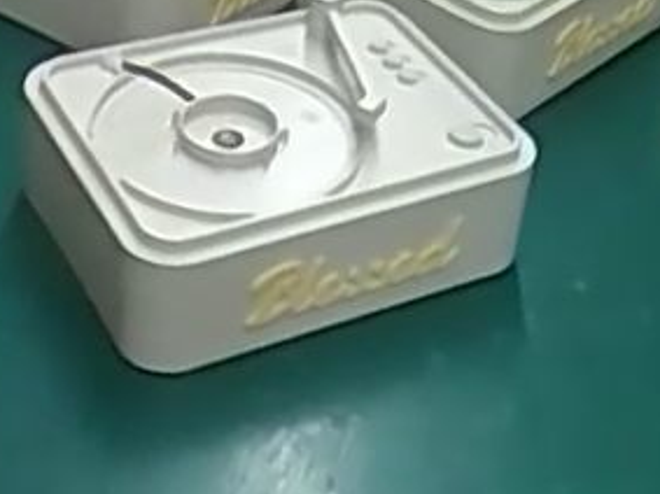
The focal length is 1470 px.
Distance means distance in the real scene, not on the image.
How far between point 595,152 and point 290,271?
14.4 centimetres

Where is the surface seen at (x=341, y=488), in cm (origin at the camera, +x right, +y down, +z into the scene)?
(0.3, 5.9, 36.9)

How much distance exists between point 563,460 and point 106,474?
0.115 meters

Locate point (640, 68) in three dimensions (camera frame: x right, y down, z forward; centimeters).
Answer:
(11.4, -6.6, 53.3)

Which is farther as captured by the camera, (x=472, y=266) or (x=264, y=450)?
(x=472, y=266)

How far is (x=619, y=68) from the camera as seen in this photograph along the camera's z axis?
0.524 m

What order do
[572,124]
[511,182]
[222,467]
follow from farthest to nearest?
[572,124] → [511,182] → [222,467]

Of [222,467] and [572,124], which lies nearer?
[222,467]

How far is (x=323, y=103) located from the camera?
0.421 metres

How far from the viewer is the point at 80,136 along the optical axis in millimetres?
399

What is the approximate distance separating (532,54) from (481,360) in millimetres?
119

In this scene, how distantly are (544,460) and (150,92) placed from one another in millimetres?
147

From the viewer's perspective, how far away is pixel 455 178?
15.86 inches

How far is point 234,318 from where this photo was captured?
38.8cm

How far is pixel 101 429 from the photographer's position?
381 millimetres

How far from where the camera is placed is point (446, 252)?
0.413 metres

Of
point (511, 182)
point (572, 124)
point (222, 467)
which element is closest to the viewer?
point (222, 467)

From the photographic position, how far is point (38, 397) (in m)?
0.389

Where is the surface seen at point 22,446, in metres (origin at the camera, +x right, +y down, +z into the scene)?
(-0.076, 0.049, 0.375)

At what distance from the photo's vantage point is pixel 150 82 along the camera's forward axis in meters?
0.411

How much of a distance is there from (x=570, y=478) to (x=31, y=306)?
0.155m

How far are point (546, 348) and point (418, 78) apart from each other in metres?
0.089
